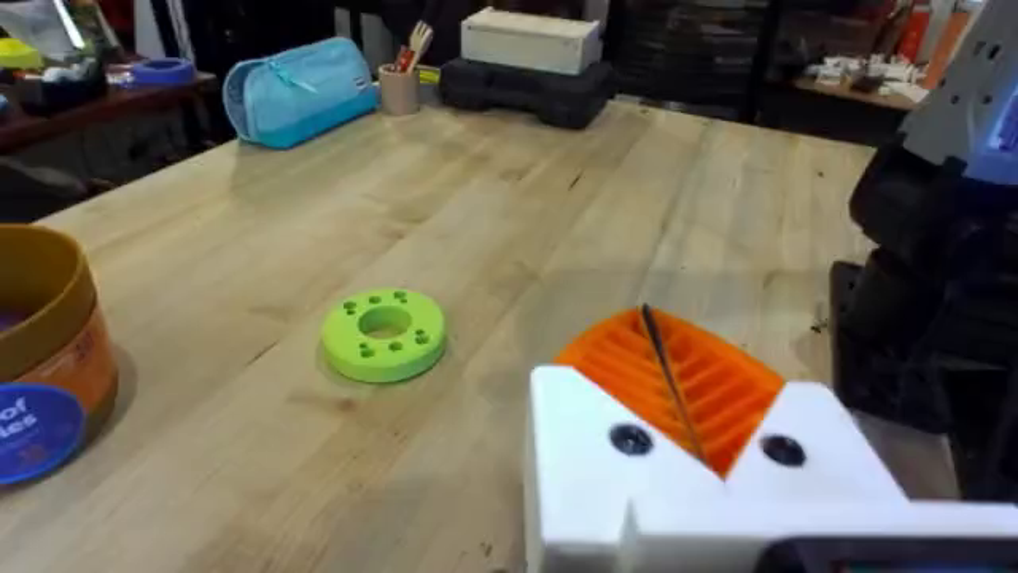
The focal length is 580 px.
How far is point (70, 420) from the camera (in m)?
0.32
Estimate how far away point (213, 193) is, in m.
0.61
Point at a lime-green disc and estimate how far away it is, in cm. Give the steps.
Location: (384, 331)
Edges: (322, 336), (444, 336)
Size in pixels = 444 - 322 = 122 px
Real size ≈ 8.5 cm
Distance = focal length * real size / size in pixels = 580 * 8.5 / 122 = 40.4 cm
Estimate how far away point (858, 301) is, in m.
0.43
